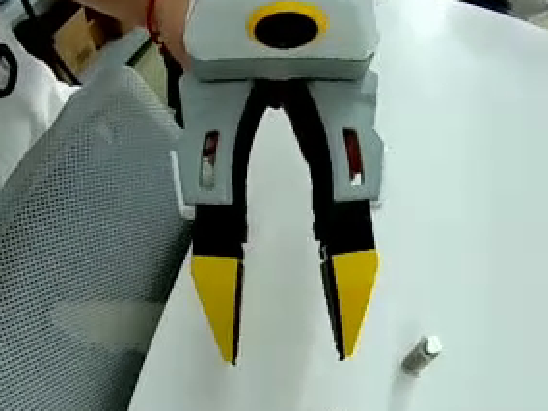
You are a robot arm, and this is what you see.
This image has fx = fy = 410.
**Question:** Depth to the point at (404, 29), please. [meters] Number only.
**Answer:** 0.559

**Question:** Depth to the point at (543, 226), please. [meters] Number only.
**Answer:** 0.346

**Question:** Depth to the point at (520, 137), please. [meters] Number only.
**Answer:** 0.418

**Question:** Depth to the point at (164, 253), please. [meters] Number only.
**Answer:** 0.364

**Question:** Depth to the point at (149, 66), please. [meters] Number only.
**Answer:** 1.807

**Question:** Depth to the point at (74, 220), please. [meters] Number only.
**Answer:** 0.295

